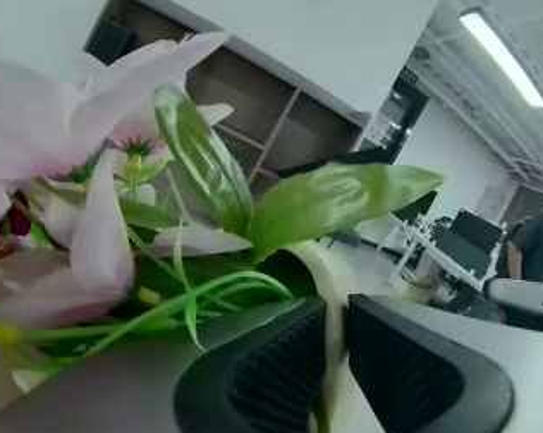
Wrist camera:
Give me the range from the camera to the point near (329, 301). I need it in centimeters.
11.1
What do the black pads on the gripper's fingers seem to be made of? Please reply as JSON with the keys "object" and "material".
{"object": "black gripper pads", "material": "rubber or plastic"}
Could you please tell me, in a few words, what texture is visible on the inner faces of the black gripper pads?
A ridged, grid-like texture
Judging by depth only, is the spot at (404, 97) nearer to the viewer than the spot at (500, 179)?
Yep.
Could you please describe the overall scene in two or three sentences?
A gripper with dark finger pads is in the foreground, close to artificial-looking flowers with pale pink petals and green leaves. Behind them is an indoor, office-like room with shelving, a white table and dark furniture. A bright ceiling light is visible at the upper right, and the view is tilted.
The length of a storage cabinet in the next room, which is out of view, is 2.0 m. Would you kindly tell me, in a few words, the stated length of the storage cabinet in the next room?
2.0 m
